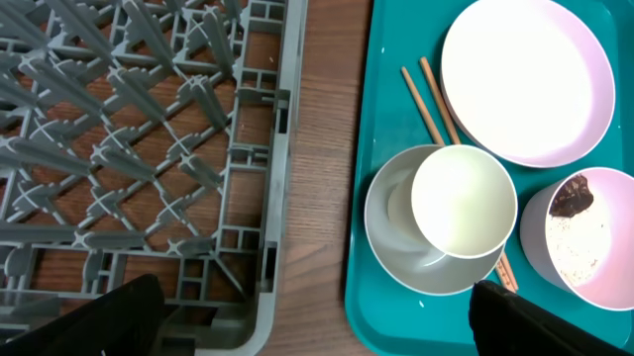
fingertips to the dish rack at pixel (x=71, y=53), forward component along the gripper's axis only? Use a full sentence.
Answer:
To be level with the dish rack at pixel (x=71, y=53), the gripper must still advance 23 centimetres.
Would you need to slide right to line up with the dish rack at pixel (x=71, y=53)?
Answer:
nope
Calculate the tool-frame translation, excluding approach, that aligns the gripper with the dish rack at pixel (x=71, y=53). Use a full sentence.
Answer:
To center the dish rack at pixel (x=71, y=53) on the tool axis, the gripper moves 21 centimetres left and 5 centimetres up.
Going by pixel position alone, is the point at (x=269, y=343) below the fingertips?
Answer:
Yep.
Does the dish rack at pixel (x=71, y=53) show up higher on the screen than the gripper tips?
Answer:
Yep.
